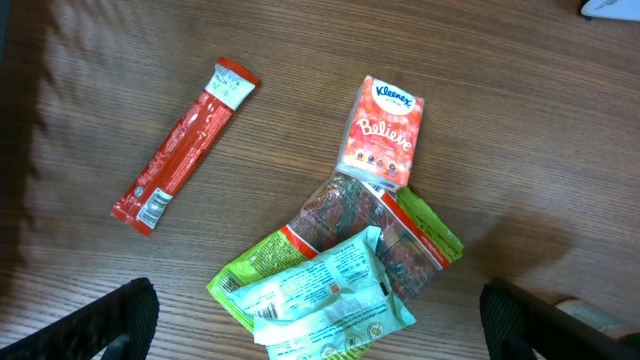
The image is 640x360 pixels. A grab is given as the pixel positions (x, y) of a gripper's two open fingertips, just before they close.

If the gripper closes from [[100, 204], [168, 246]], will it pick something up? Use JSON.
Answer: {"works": false, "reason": "slips"}

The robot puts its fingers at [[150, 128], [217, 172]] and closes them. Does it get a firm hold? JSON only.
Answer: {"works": true}

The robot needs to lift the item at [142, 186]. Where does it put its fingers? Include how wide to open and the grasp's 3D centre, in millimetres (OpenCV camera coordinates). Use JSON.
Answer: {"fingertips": [[157, 127], [215, 167]], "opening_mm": 53, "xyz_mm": [-106, -26, 254]}

